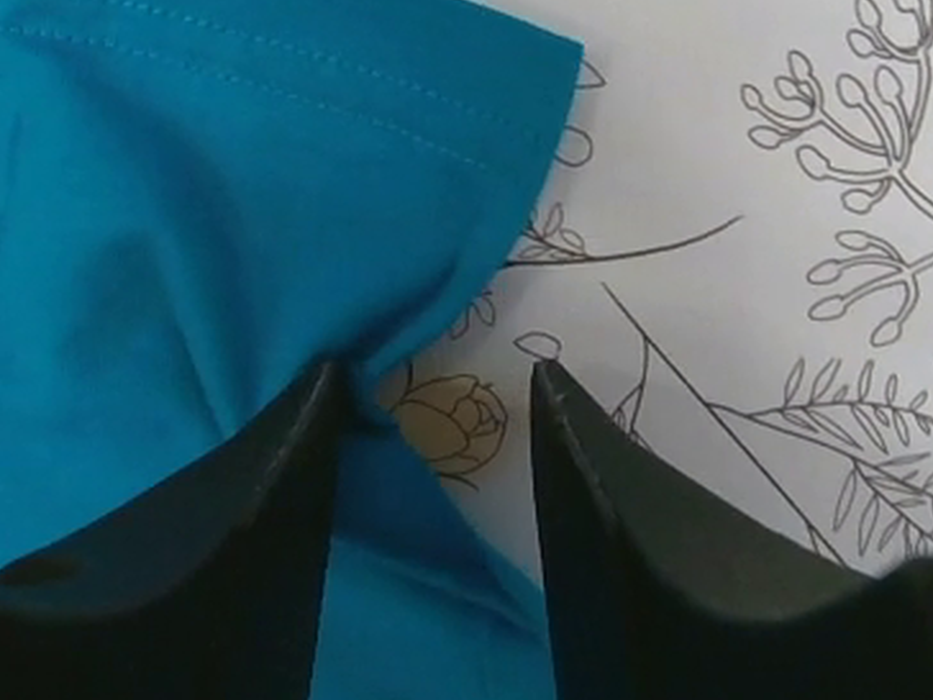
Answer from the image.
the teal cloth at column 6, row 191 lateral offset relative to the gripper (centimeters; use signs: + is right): -6.6
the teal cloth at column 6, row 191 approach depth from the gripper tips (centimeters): 2.5
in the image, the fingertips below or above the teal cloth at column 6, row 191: below
